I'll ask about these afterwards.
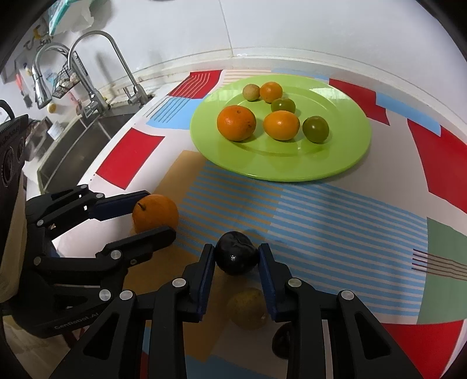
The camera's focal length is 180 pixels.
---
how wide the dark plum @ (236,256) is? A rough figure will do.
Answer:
1 inch
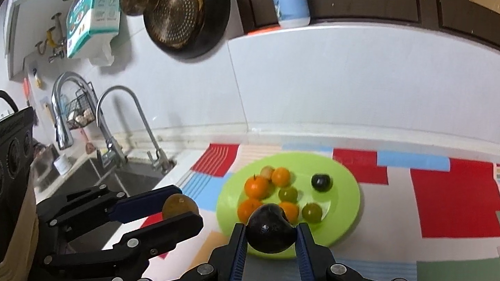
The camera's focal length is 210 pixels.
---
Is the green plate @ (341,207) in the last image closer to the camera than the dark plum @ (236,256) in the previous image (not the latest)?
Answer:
No
